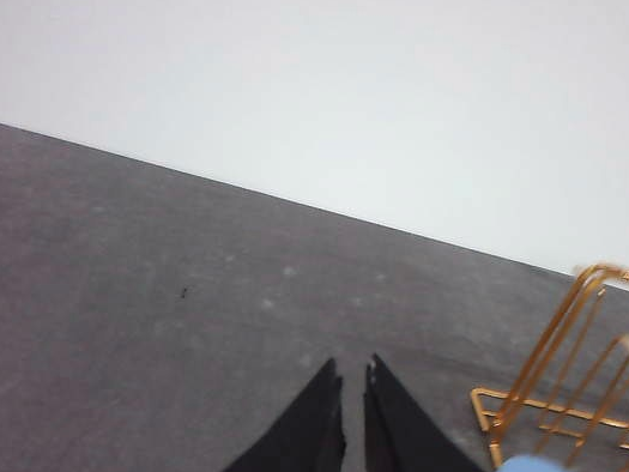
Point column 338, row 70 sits 68.5 centimetres from the camera.
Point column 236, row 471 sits 8.1 centimetres from the camera.
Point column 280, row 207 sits 74.1 centimetres from the camera.
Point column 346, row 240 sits 70.9 centimetres from the camera.
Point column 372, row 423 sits 10.1 centimetres from the camera.
